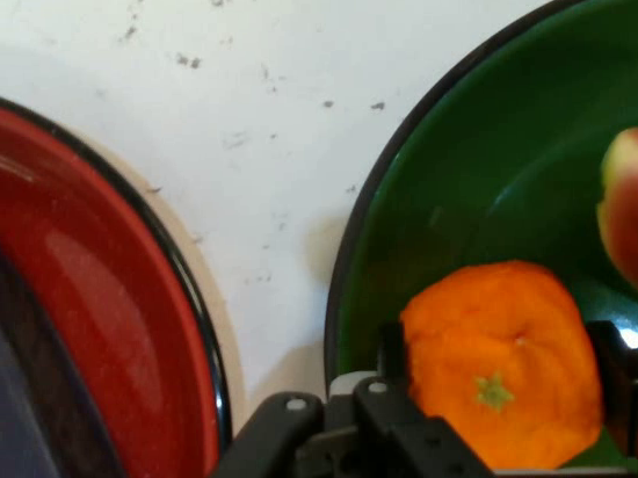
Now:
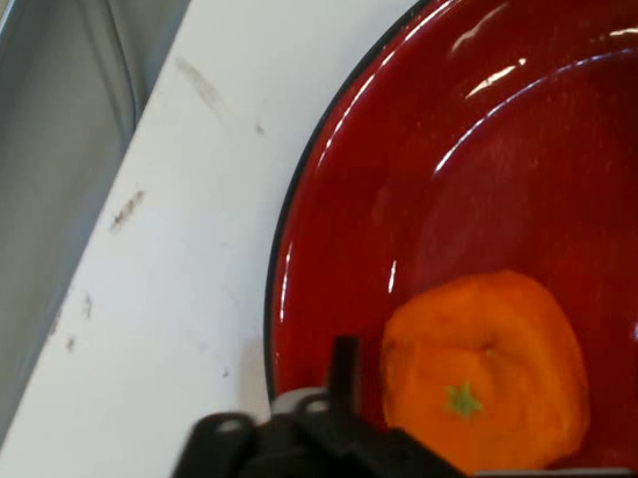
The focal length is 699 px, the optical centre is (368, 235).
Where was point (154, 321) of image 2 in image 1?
out of view
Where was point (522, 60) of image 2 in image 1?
out of view
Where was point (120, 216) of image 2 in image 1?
out of view
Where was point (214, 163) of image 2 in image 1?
out of view
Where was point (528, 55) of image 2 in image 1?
out of view
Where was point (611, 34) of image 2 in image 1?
out of view
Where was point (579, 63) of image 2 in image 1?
out of view
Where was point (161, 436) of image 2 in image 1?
out of view
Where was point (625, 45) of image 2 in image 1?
out of view
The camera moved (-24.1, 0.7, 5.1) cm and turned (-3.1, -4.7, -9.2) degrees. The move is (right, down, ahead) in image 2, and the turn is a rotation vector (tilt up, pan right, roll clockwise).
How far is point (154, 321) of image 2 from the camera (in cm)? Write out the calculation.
In image 1: out of view, so can't triangulate
Depth ≈ 26.5 cm
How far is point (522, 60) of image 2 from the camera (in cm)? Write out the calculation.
In image 1: out of view, so can't triangulate
Depth ≈ 23.0 cm
